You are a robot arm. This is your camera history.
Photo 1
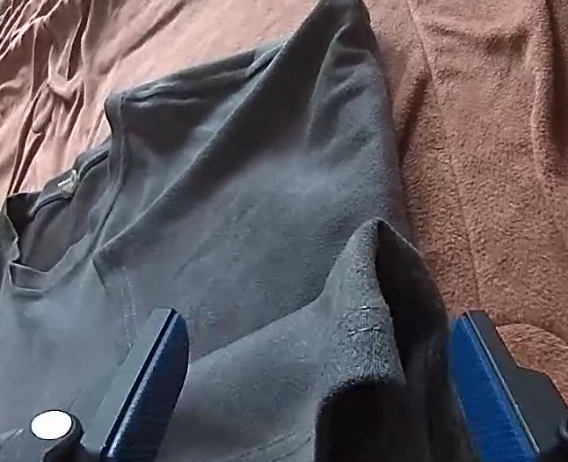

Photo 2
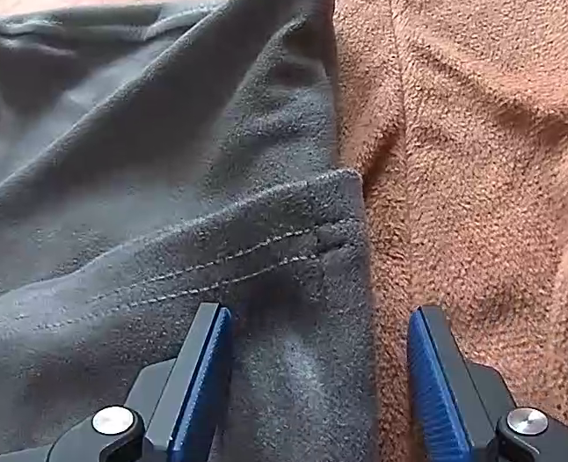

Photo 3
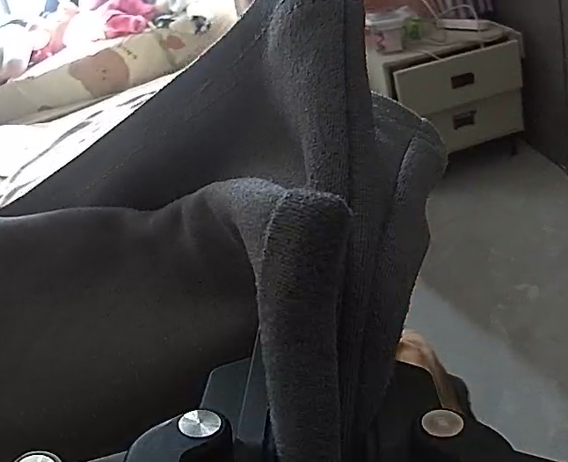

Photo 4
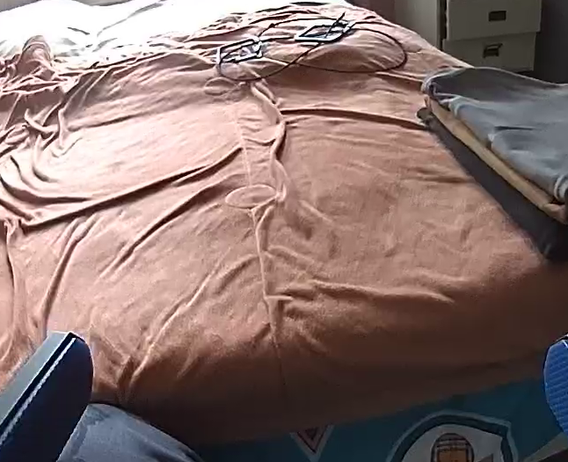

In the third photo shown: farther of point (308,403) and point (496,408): Point (496,408)
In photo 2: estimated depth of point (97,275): 5.9 inches
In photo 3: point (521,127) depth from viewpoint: 66.7 inches
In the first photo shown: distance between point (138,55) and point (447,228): 12.4 inches
